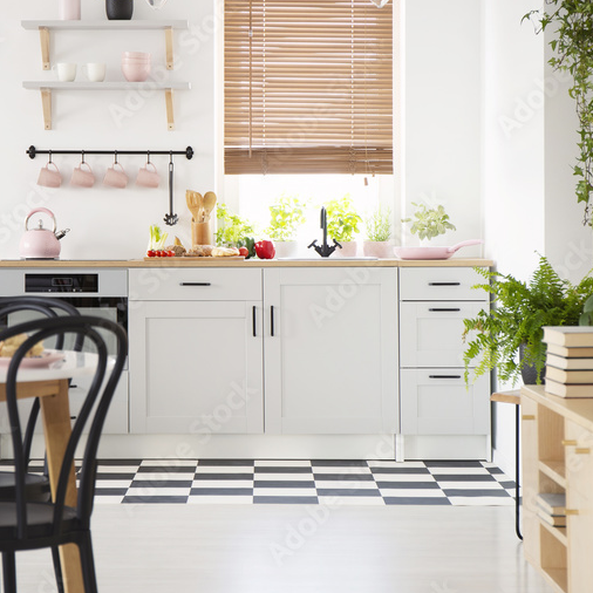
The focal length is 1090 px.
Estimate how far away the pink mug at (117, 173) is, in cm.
543.8
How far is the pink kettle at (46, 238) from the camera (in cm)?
520.7
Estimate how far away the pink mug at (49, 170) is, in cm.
540.6
